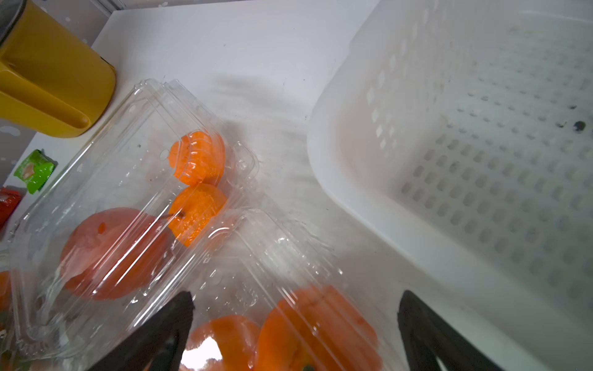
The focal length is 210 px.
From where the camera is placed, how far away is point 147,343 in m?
0.067

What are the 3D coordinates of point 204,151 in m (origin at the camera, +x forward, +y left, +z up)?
(0.208, 0.090, 0.029)

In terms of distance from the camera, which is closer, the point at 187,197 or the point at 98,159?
the point at 187,197

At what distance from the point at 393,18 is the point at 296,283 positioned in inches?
7.16

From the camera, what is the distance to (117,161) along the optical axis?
0.311m

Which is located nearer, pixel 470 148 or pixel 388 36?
pixel 388 36

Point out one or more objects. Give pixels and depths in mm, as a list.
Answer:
- white perforated basket (449,161): 171 mm

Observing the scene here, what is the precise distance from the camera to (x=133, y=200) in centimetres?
27.5

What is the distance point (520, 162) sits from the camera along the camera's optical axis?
0.156 meters

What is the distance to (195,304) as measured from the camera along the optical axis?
20.6cm

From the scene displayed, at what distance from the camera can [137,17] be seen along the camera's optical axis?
44.0cm

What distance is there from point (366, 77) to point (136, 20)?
0.568m

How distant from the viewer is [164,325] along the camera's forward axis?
75 millimetres

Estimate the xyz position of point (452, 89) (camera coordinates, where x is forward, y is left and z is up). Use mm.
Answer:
(185, -141, 78)

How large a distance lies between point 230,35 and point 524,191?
14.90 inches

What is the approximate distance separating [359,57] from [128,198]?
1.055ft

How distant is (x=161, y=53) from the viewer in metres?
0.364

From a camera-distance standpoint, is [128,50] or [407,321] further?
[128,50]
